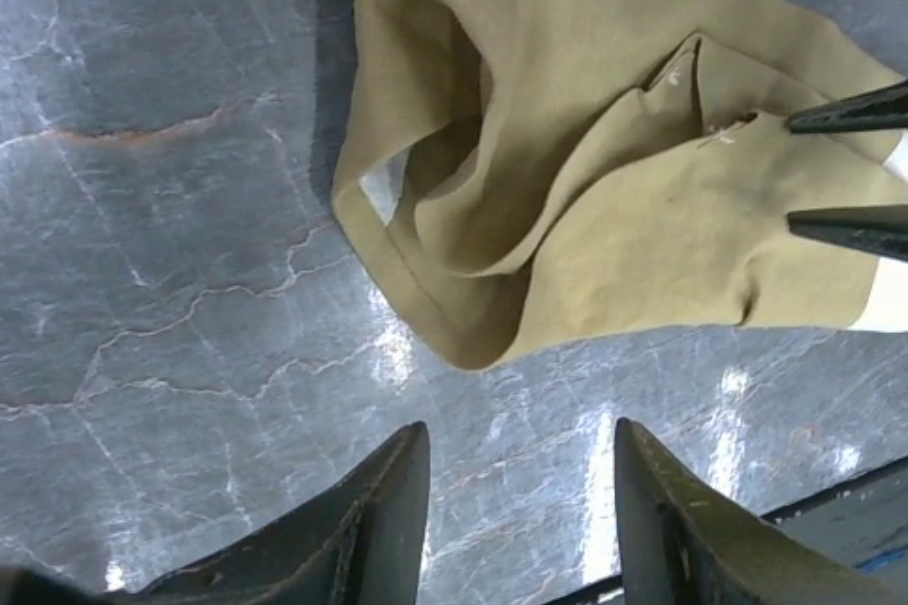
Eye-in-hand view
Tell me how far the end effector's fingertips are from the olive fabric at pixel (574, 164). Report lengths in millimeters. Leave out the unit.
76
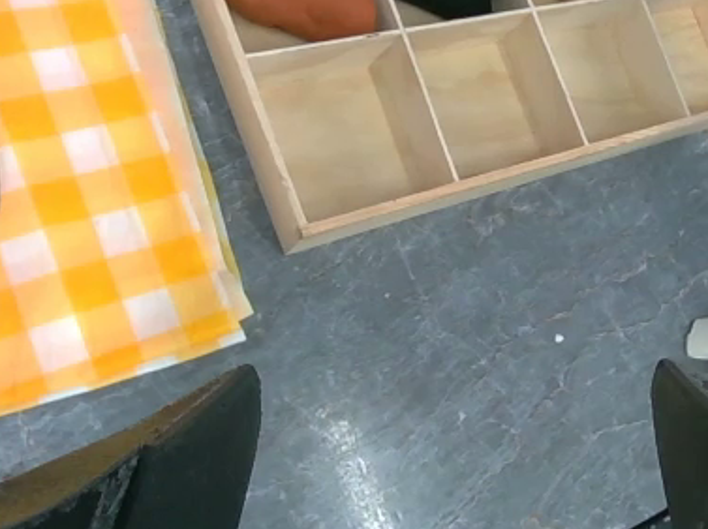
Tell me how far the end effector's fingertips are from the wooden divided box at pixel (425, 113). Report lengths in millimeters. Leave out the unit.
366
